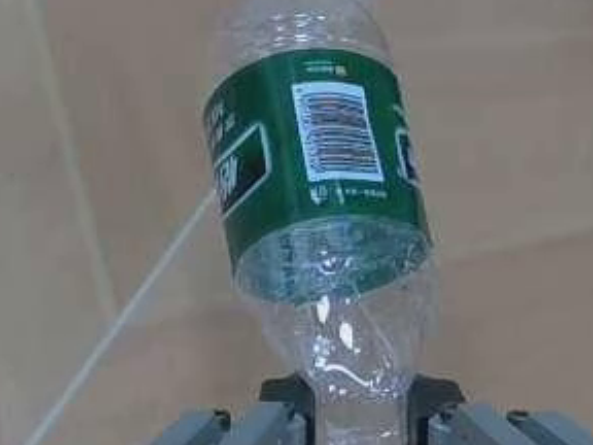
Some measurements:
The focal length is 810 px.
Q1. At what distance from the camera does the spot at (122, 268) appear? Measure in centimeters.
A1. 34.5 cm

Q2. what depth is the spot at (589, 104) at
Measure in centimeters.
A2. 47.9 cm

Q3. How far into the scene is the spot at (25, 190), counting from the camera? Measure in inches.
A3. 14.1 in

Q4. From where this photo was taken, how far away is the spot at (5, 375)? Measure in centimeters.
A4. 30.8 cm

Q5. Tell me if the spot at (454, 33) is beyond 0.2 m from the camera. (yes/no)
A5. Yes

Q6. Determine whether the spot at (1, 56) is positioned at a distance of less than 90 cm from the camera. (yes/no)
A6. Yes

